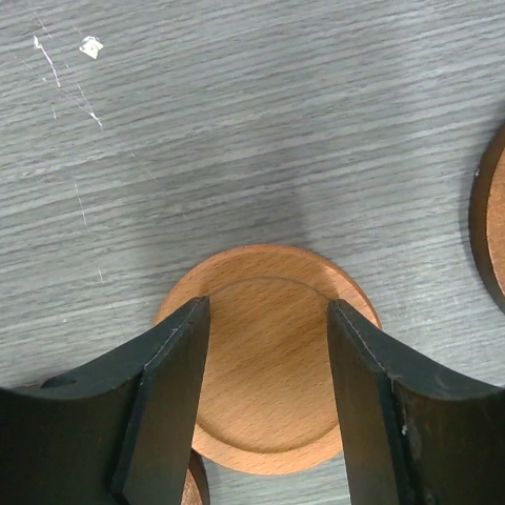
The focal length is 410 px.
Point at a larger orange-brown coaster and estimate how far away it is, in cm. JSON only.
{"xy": [268, 415], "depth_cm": 15.5}
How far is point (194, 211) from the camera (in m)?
0.153
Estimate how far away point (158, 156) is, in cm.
15.0
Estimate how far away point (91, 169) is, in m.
0.152
